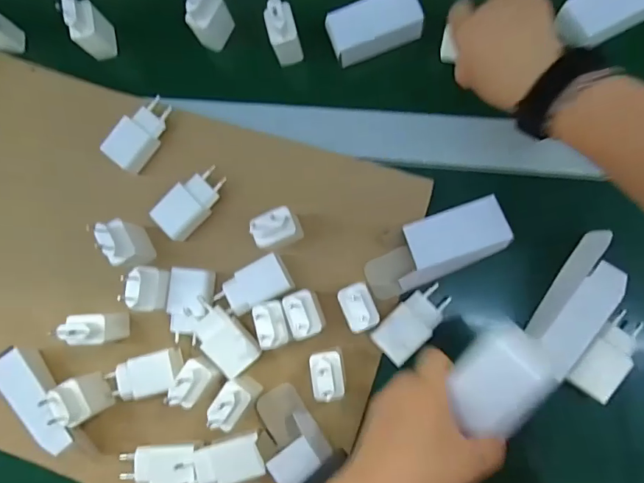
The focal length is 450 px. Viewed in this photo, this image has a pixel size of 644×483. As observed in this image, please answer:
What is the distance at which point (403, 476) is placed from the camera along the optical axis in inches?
11.21

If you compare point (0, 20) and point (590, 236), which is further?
point (0, 20)

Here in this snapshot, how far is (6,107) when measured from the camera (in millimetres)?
524

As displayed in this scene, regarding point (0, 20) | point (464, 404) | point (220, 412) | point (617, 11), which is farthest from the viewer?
point (0, 20)

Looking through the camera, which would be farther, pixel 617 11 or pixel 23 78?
pixel 23 78

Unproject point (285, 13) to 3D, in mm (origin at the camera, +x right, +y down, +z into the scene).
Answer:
(-36, -225, 455)

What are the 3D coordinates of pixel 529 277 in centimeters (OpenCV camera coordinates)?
(20.3, 3.5, 44.0)

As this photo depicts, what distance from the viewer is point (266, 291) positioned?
0.431 meters

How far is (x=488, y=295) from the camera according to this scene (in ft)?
1.491

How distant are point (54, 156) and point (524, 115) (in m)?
0.527

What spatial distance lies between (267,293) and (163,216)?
0.128 m

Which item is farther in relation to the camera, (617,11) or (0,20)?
(0,20)

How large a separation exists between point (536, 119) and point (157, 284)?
348 mm

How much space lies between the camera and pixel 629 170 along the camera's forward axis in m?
0.285

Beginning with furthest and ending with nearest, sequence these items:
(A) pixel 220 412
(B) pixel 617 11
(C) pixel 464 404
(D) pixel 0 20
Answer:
(D) pixel 0 20 → (B) pixel 617 11 → (A) pixel 220 412 → (C) pixel 464 404

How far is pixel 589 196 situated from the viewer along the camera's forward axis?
41.0 centimetres

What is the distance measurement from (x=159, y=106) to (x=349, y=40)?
210mm

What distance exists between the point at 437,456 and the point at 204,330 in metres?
0.240

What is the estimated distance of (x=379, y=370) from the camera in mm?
430

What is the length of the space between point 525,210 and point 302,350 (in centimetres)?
25.6

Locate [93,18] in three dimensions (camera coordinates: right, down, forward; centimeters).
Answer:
(-24.4, -23.8, 49.3)

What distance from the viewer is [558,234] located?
42.8 cm

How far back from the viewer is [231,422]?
1.311 feet
